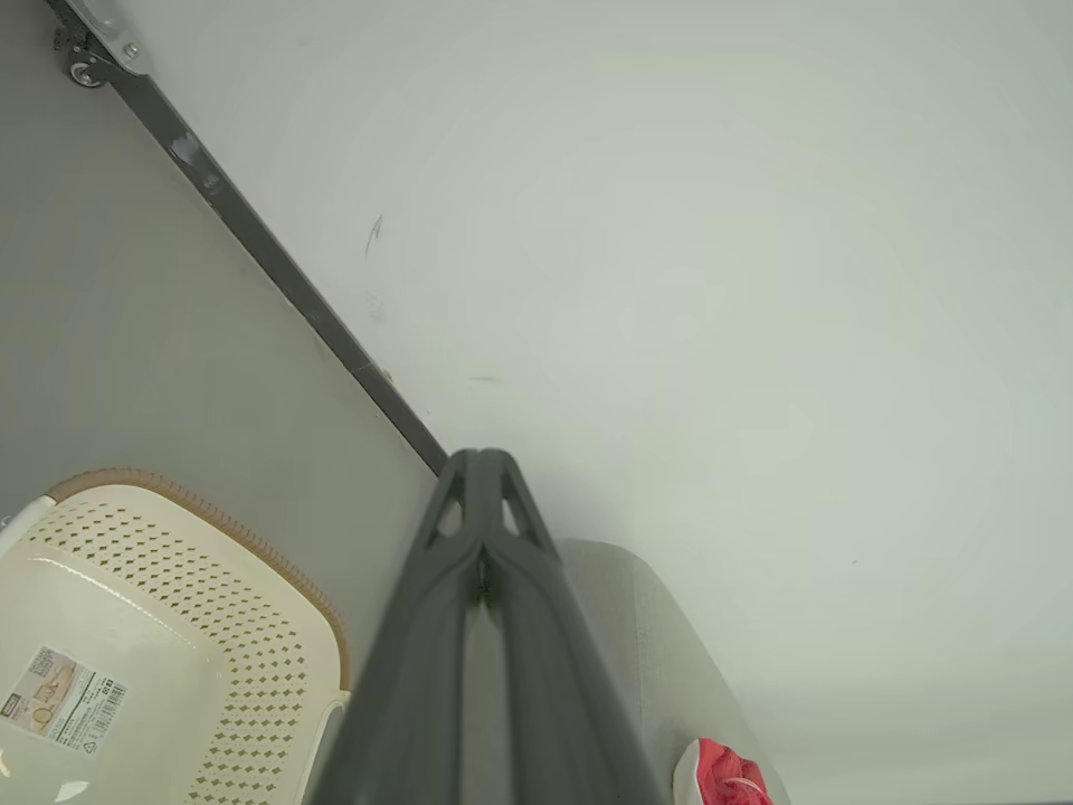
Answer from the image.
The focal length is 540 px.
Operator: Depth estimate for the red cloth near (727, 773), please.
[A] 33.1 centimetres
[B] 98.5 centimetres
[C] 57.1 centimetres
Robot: C
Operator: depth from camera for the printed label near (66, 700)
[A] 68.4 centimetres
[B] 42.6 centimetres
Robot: B
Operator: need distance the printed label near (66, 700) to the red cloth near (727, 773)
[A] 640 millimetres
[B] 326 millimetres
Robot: A
